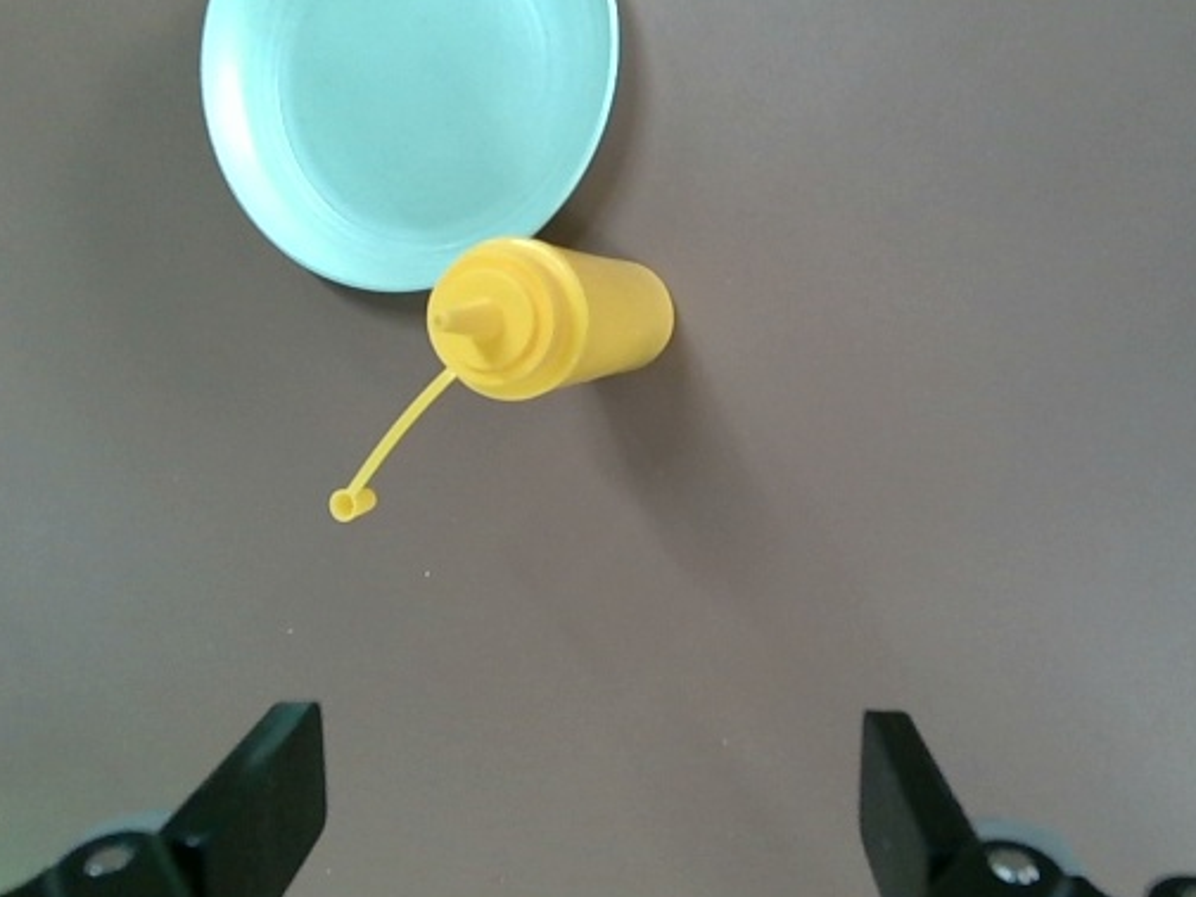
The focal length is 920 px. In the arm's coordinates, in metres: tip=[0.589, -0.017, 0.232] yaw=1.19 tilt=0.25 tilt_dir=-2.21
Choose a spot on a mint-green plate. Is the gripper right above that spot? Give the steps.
Mint-green plate: at (409, 41)
Going straight down, the gripper lands at: (764, 508)
Offset right in the image ≈ -0.158 m
Offset up in the image ≈ 0.207 m
Image right, in the arm's axes = (cos(yaw), sin(yaw)) = (cos(1.19), sin(1.19)) = (0.372, 0.928)
Image up, in the arm's axes = (-sin(yaw), cos(yaw)) = (-0.928, 0.372)
Move = offset right * image right + offset up * image up = -0.158 * (0.372, 0.928) + 0.207 * (-0.928, 0.372) = (-0.251, -0.070) m
New position = tip + move = (0.589, -0.017) + (-0.251, -0.070) = (0.338, -0.087) m
Length of the move = sqrt((-0.251)^2 + (-0.070)^2) = 0.261 m
Lined up (within 0.02 m)? 0.261 >= 0.02, so no
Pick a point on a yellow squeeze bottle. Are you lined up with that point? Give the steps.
Yellow squeeze bottle: at (530, 319)
Going straight down, the gripper lands at: (764, 508)
Offset right in the image ≈ -0.045 m
Offset up in the image ≈ 0.077 m
Image right, in the arm's axes = (cos(yaw), sin(yaw)) = (cos(1.19), sin(1.19)) = (0.372, 0.928)
Image up, in the arm's axes = (-sin(yaw), cos(yaw)) = (-0.928, 0.372)
Move = offset right * image right + offset up * image up = -0.045 * (0.372, 0.928) + 0.077 * (-0.928, 0.372) = (-0.088, -0.013) m
New position = tip + move = (0.589, -0.017) + (-0.088, -0.013) = (0.501, -0.030) m
Length of the move = sqrt((-0.088)^2 + (-0.013)^2) = 0.089 m
Lined up (within 0.02 m)? 0.089 >= 0.02, so no
